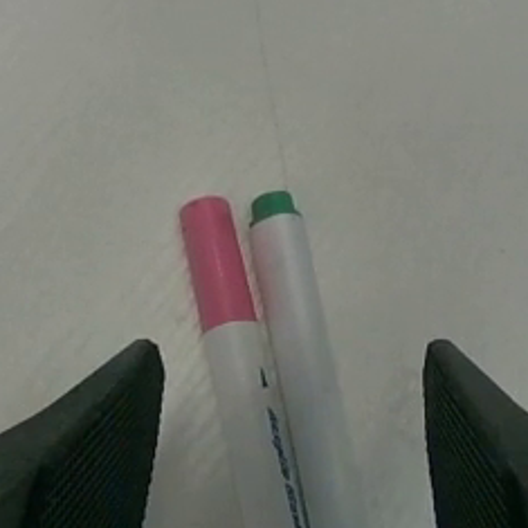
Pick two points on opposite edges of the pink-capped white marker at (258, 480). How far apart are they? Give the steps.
Actual size ≈ 1.3 cm
Edge pixels: (236, 485), (295, 472)
Size in the image = √((295 − 236)² + (485 − 472)²) = 60 px
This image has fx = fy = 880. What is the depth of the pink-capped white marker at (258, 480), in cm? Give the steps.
Depth = focal length × actual size / size in the image = 880 × 1.3 / 60 = 19.1 cm
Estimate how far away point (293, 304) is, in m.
0.201
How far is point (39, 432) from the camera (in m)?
0.103
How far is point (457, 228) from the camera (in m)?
0.214
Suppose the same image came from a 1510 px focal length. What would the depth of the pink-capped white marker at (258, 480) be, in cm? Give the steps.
Depth = focal length × actual size / size in the image = 1510 × 1.3 / 60 = 32.7 cm
